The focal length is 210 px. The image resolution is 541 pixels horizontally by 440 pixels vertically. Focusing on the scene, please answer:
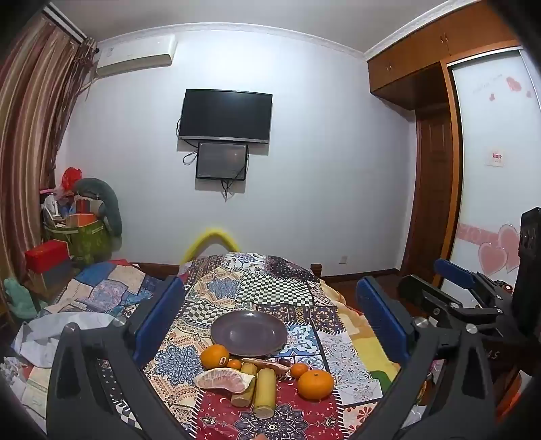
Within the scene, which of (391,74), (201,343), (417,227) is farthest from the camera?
(417,227)

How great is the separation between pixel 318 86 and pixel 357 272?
195.3 cm

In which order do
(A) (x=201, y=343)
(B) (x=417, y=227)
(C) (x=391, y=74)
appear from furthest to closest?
1. (B) (x=417, y=227)
2. (C) (x=391, y=74)
3. (A) (x=201, y=343)

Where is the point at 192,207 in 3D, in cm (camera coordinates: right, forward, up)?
(-63.9, 160.9, 9.0)

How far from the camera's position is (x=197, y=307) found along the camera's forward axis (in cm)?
54.1

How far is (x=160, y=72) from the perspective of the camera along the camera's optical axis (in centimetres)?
131.4

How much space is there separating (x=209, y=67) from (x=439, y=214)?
256.4cm

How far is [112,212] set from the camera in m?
1.356

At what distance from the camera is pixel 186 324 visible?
45.8 cm

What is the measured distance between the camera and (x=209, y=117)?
4.705 feet

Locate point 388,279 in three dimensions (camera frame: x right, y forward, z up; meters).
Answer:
(1.369, 2.076, -0.715)

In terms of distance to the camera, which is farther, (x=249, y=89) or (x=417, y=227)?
(x=417, y=227)

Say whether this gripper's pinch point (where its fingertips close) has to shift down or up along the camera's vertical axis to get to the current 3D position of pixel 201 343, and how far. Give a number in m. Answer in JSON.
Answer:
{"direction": "down", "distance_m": 0.260}

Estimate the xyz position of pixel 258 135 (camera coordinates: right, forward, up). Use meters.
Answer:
(-0.102, 1.539, 0.646)

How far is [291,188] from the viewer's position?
1.746 meters

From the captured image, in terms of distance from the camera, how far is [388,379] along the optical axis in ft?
0.981

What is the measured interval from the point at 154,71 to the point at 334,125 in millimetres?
1741

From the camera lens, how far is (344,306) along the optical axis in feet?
2.089

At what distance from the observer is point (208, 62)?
138.5 centimetres

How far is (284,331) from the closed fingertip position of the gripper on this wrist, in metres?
0.428

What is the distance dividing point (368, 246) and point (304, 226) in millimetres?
798

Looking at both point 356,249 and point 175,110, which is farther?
point 356,249

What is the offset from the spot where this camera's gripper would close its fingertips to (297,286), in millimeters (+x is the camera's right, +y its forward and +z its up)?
(106, 664, -235)

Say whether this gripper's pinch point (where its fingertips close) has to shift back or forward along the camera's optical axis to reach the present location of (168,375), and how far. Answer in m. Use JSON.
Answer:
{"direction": "forward", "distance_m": 0.146}

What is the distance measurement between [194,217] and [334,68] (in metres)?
1.931

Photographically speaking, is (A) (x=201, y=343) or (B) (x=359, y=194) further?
(B) (x=359, y=194)

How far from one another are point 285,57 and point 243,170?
1172 mm
